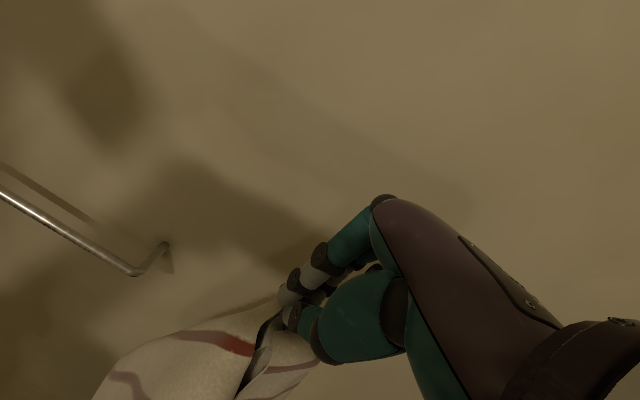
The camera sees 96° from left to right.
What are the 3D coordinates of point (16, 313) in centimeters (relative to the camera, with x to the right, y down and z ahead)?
(-64.1, 24.0, 61.0)

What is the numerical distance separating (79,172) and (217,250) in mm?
224

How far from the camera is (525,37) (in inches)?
11.20

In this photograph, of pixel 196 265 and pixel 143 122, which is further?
pixel 196 265

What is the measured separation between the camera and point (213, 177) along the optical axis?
399 millimetres

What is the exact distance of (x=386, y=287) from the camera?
0.315ft

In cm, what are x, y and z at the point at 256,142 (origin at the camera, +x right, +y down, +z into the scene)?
(-8.1, -7.3, 36.7)

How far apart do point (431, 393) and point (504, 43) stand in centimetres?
33.7

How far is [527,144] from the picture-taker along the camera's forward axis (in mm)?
334

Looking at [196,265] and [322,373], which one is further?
[322,373]

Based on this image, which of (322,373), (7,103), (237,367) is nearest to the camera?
(237,367)

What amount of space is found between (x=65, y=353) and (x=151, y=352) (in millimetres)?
614

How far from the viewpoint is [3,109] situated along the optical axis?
0.38m

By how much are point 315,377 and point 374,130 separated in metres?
0.54

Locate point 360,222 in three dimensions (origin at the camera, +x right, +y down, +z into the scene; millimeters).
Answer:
(20, 11, 146)

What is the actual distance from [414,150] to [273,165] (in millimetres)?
179

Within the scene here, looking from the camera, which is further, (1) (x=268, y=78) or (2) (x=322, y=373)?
(2) (x=322, y=373)

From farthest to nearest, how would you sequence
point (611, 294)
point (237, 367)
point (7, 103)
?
point (611, 294) → point (7, 103) → point (237, 367)

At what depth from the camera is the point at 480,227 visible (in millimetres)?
394

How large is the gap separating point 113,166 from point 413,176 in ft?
1.35

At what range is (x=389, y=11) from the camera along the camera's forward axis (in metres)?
0.28

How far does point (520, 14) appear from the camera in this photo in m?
0.28

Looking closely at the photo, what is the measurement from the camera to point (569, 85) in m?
0.30
